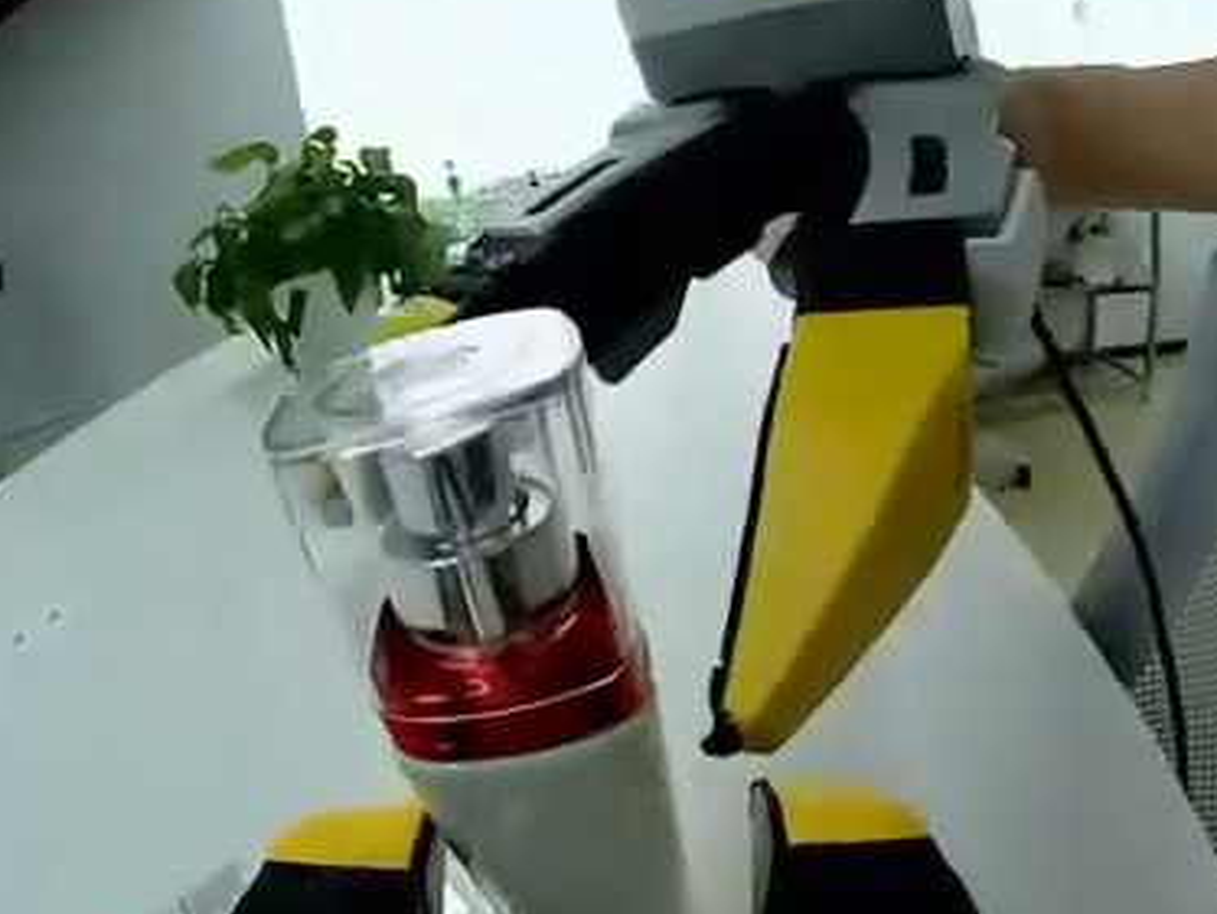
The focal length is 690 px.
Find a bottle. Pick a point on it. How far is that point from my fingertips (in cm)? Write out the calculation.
Where the fingertips would meet: at (563, 736), depth ~ 12.4 cm
Bottle: at (435, 465), depth ~ 6.8 cm
Forward = object depth - fingertip depth = 6.8 - 12.4 = -5.6 cm
Right of the fingertips ~ -1.2 cm
Down from the fingertips ~ -5.1 cm
Total distance = sqrt(forward**2 + right**2 + down**2) = sqrt((-5.6)**2 + (-1.2)**2 + (-5.1)**2) = 7.7 cm
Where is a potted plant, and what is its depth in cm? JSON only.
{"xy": [295, 262], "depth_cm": 78.5}
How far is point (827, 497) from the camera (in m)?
0.087
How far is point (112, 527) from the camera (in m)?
0.519
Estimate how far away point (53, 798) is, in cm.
22.7
